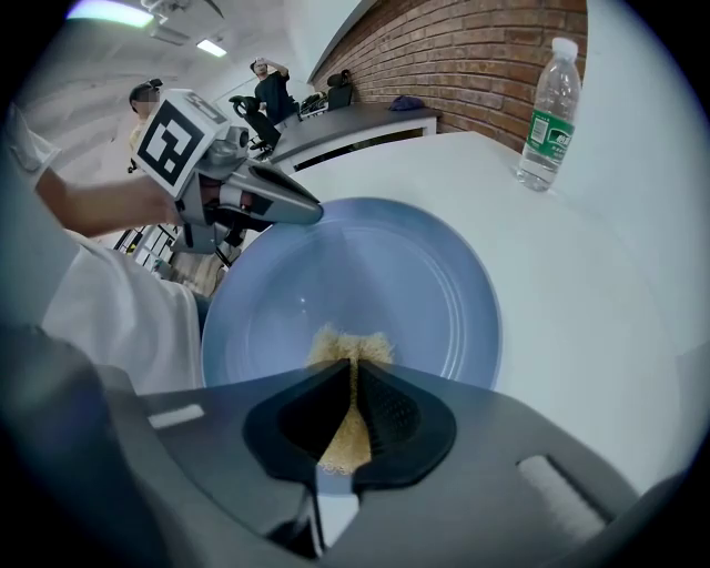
Checking: how far is the plate seen at 378,277 from the sponge seen at 348,347? Round it. Answer: Approx. 7 cm
Checking: how far is pixel 464,144 from pixel 472,219? Round it. Answer: Approx. 28 cm
Checking: how far is pixel 485,175 from pixel 412,285? Round it. Answer: Approx. 25 cm
Checking: how far is pixel 283,198 from pixel 488,244? Round it. Answer: Approx. 22 cm
depth of the sponge seen at 348,347
Round it. Answer: Approx. 12 cm
which is deeper pixel 485,175 or pixel 472,219 Answer: Pixel 485,175
Guess how far the plate seen at 378,277 is from the lens. Round it. Answer: Approx. 16 cm
